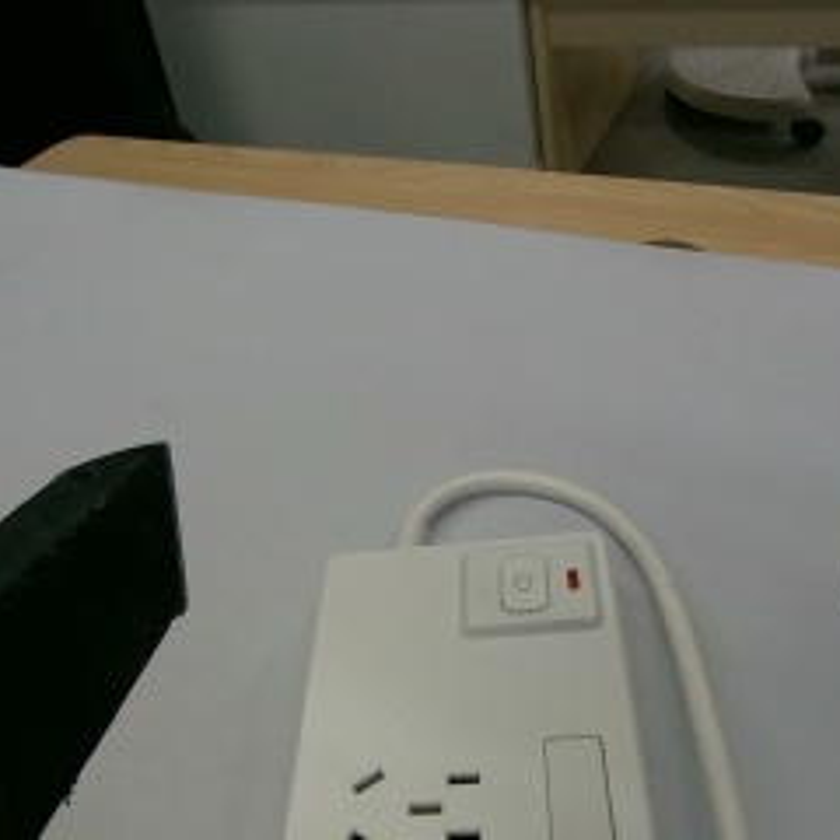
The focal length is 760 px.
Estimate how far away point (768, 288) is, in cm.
32.9
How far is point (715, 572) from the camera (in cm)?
23.6
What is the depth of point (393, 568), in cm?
22.6
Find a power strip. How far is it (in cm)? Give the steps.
Pixel: (467, 726)
Edge pixels: (309, 687), (628, 687)
Apparent size = 628 − 309 = 319 px
Real size ≈ 8.3 cm
Distance = focal length × real size ÷ apparent size = 760 × 8.3 ÷ 319 = 19.8 cm
